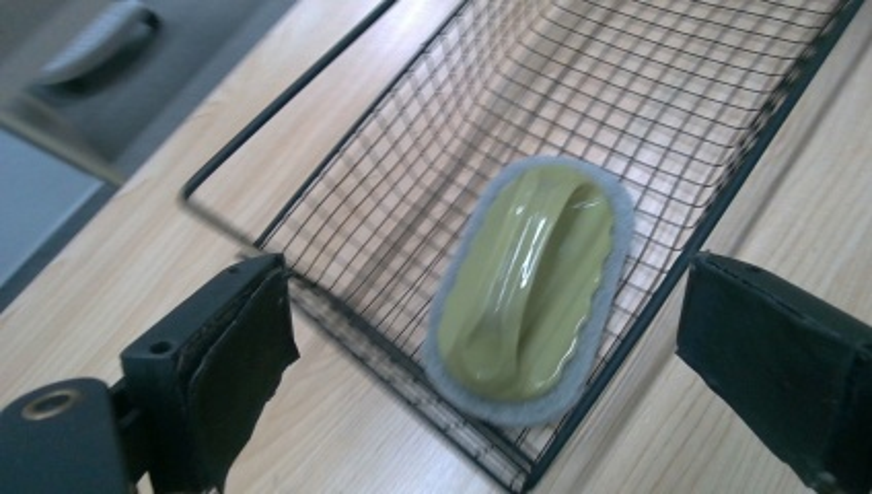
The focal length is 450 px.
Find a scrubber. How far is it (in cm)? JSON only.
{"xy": [521, 303], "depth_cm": 19.4}
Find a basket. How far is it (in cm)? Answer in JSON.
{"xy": [652, 87], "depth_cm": 25.6}
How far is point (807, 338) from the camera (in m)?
0.065
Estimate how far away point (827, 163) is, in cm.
21.6
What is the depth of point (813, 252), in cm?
20.4
